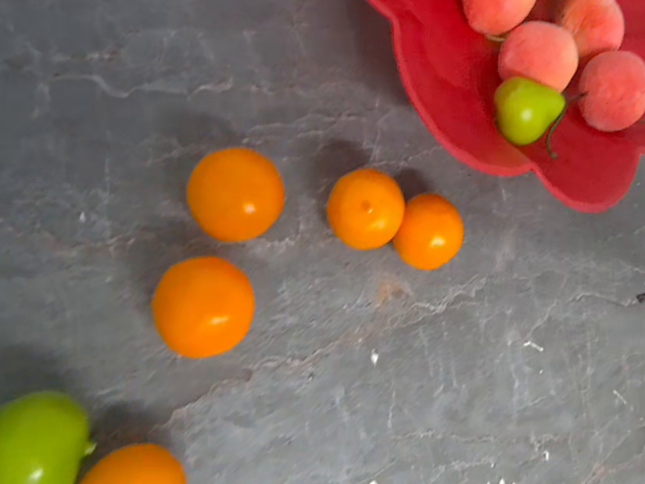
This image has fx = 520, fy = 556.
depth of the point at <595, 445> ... 11.6 inches
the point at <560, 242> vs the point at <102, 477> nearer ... the point at <102, 477>
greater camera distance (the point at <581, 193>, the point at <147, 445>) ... the point at <581, 193>
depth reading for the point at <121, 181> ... 8.4 inches
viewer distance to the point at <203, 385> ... 8.6 inches
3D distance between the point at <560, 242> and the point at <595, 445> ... 4.7 inches
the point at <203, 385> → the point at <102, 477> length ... 1.7 inches
